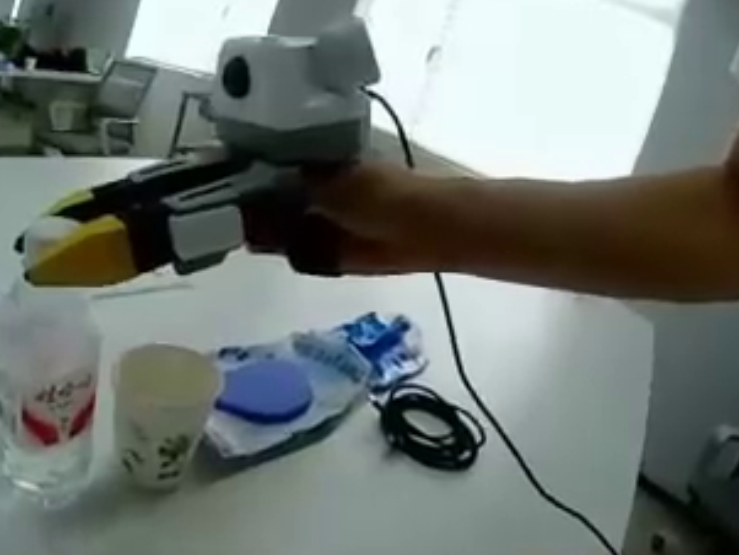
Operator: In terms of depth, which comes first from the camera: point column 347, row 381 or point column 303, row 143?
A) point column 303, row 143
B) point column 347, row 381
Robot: A
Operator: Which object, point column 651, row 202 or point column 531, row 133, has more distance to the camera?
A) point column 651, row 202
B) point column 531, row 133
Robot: B
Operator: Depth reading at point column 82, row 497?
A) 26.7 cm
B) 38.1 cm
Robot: A
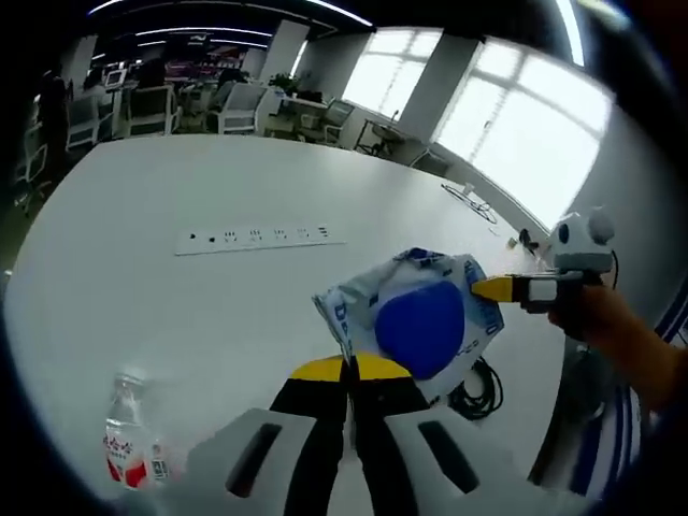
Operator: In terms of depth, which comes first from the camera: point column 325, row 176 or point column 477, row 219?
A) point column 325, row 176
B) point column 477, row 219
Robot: A
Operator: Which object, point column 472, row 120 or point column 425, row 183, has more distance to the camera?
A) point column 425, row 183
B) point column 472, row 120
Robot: B
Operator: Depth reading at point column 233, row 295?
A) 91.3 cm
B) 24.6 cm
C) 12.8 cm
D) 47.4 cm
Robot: B
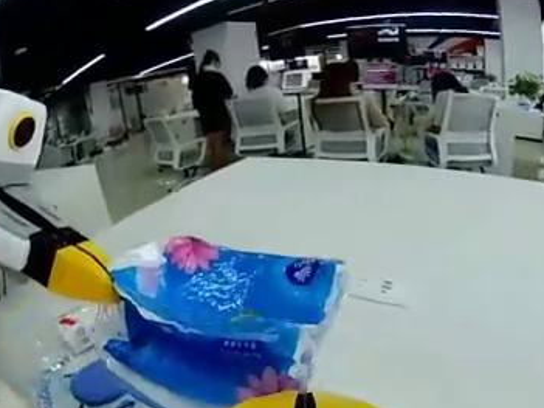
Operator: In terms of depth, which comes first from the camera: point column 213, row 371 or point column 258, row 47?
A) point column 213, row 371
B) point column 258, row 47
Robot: A
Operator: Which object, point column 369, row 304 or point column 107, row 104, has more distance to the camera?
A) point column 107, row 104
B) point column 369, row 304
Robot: A
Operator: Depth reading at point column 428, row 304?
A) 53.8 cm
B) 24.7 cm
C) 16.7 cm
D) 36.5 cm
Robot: D
